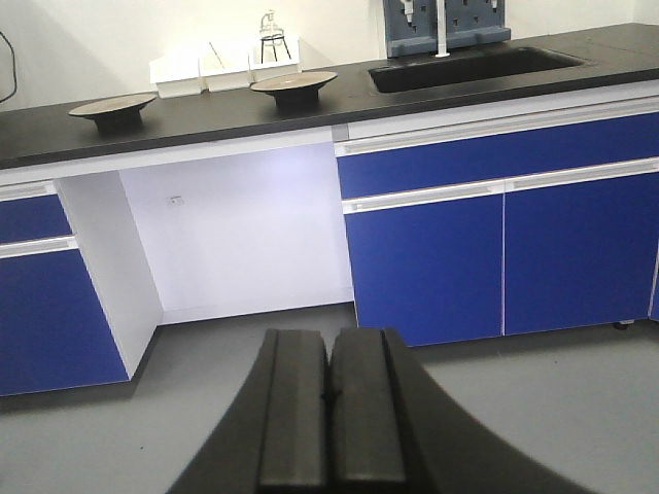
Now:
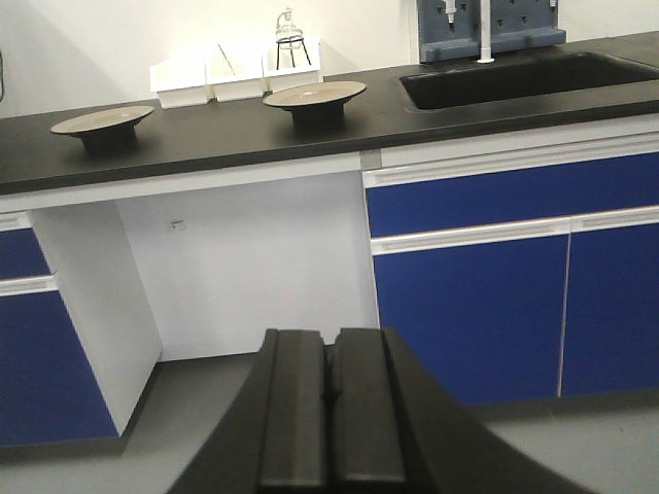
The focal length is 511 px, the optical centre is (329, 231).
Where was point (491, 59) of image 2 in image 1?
[447, 53]
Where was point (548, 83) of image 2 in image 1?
[495, 74]
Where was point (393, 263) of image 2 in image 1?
[361, 221]
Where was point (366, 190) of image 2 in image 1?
[336, 159]
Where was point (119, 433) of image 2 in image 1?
[130, 377]
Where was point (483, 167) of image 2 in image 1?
[432, 138]
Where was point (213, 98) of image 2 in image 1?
[206, 89]
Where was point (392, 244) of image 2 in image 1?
[360, 204]
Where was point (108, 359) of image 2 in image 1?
[119, 314]
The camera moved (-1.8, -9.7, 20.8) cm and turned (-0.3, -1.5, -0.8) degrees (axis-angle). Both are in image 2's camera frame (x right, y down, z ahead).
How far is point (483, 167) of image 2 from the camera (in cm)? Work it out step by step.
Match in image 1: (432, 138)
Lens distortion: small
With the camera's turn undone = (432, 138) rotated by (0.3, 1.5, 0.8) degrees = (447, 136)
Shift in x = 447 - 483 = -36 px
Pixels from centre = 447 - 329 = 118 px
Depth = (focal length × move right - pixels from centre × move ahead) / shift = (511 × (-1.8) - 118 × 20.8) / (-36) = (-919.8 - 2454.4) / (-36) = -3374.2 / (-36) = 93.7 cm
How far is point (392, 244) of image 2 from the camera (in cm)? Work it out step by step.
Match in image 1: (360, 204)
Lens distortion: small
With the camera's turn undone = (360, 204) rotated by (0.3, 1.5, 0.8) degrees = (374, 202)
Shift in y = 202 - 244 = -42 px
Pixels from centre = 202 - 231 = -29 px
Depth = (focal length × move down - pixels from centre × move ahead) / shift = (511 × (-9.7) - (-29) × 20.8) / (-42) = (-4956.7 - (-603.2)) / (-42) = -4353.5 / (-42) = 103.7 cm
